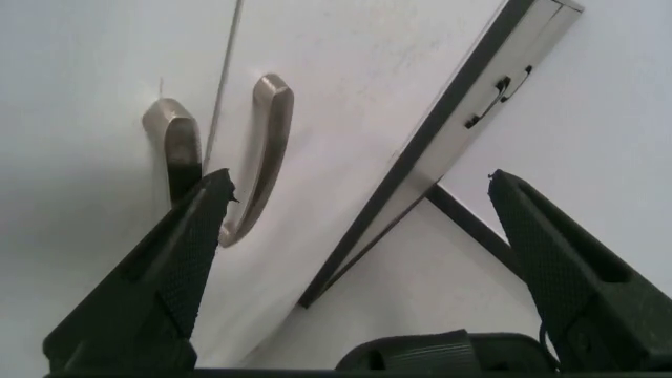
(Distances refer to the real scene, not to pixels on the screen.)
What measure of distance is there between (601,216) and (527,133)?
28.7 centimetres

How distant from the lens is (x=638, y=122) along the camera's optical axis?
0.768m

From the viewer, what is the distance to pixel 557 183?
0.904 meters

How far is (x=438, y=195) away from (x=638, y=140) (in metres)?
0.512

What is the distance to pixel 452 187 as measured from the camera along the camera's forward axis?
1079mm

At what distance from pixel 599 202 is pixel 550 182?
0.121 m

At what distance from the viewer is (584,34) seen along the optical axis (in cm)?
75.4

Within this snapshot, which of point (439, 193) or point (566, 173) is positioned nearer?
point (566, 173)

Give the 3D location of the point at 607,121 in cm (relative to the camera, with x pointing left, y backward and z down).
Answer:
(-64.7, -79.4, -17.0)

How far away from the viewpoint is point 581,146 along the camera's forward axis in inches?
33.12

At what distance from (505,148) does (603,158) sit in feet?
0.726

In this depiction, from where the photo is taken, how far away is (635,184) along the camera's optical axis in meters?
0.823

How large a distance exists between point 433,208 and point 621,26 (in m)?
0.662

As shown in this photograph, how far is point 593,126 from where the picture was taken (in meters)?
0.812

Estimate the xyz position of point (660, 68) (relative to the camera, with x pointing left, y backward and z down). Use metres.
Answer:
(-0.695, -0.714, -0.264)

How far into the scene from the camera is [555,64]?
0.808m

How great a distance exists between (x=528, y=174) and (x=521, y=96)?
0.216 m

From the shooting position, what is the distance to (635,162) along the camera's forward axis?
802 millimetres

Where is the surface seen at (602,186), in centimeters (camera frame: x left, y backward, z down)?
(-68.2, -85.4, -1.8)
